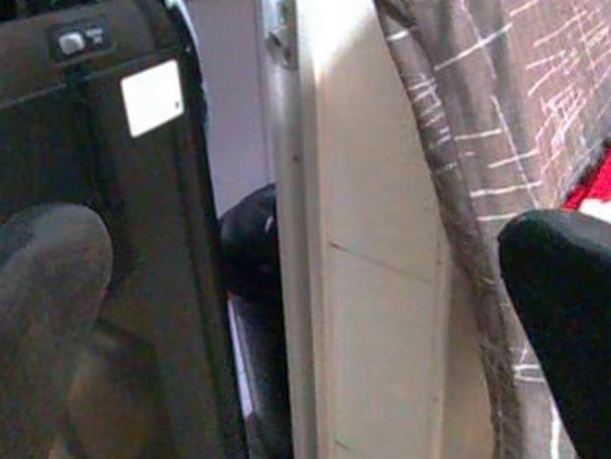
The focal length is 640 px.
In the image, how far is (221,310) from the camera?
66.4 centimetres

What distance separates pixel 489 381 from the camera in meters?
0.41

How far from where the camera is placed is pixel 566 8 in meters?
0.41

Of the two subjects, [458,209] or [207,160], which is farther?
[207,160]

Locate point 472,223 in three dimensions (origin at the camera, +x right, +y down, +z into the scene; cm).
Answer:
(9.1, -0.4, 36.1)

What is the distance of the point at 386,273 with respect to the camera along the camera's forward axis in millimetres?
591

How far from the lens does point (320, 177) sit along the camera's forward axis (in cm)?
58.8

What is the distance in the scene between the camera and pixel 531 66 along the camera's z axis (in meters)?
0.36

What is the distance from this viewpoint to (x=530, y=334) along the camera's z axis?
0.10 m

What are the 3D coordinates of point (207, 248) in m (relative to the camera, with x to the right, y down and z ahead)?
(-0.094, 0.018, 0.615)

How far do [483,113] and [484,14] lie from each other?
0.05m

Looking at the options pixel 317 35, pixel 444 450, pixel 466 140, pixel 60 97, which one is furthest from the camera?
pixel 444 450

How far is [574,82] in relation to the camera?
1.363ft

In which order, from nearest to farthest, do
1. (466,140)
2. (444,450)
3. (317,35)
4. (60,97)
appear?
(466,140) → (60,97) → (317,35) → (444,450)

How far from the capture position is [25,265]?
2.96 inches

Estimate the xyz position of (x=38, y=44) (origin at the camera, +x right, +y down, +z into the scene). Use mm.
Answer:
(-179, -123, 408)

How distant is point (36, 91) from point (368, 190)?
0.937 ft

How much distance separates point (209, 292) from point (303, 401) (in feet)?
0.71

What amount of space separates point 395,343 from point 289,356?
17.0cm

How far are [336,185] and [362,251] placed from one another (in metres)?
0.07

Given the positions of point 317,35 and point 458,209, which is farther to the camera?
point 317,35

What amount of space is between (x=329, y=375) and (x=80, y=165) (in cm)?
38.0

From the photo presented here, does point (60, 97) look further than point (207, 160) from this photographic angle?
No
